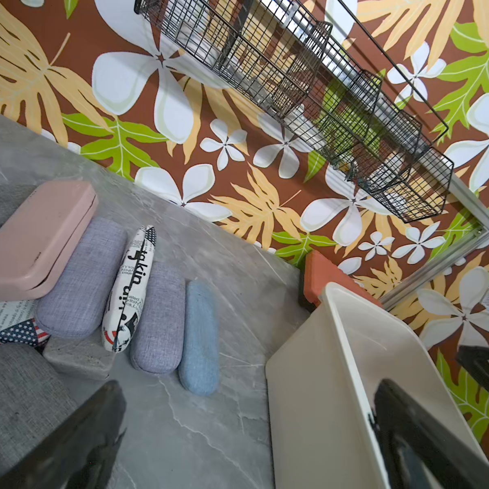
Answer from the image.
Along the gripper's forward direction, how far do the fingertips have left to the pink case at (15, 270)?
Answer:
around 14.9 centimetres
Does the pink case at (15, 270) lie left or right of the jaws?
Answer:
left
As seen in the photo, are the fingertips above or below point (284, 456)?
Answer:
above
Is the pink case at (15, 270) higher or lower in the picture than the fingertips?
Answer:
higher
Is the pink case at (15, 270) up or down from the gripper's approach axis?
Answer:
down
